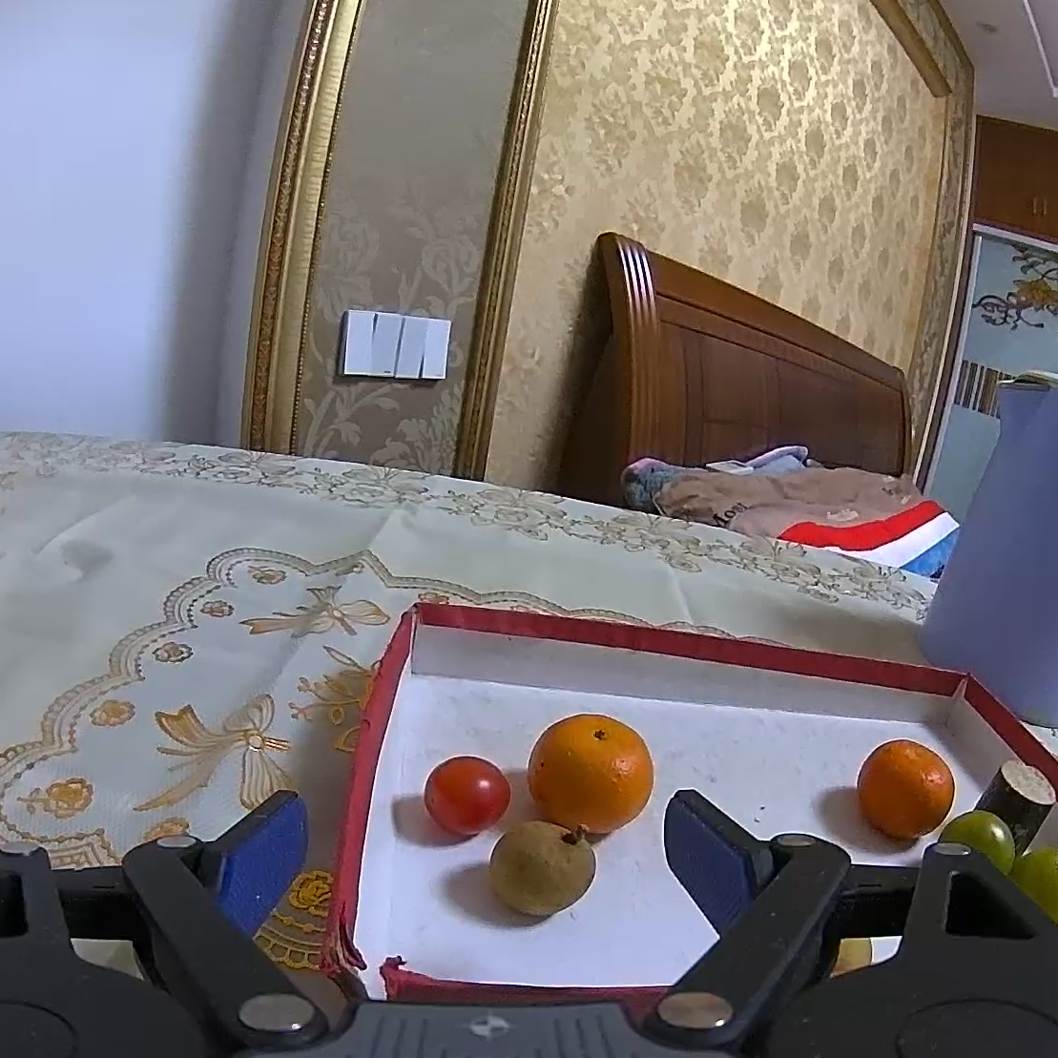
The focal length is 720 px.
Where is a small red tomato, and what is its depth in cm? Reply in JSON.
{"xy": [465, 790], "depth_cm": 22.2}
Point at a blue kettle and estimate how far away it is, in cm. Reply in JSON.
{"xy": [1031, 596], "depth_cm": 37.8}
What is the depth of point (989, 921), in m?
0.071
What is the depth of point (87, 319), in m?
0.727
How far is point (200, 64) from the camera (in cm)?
64.7
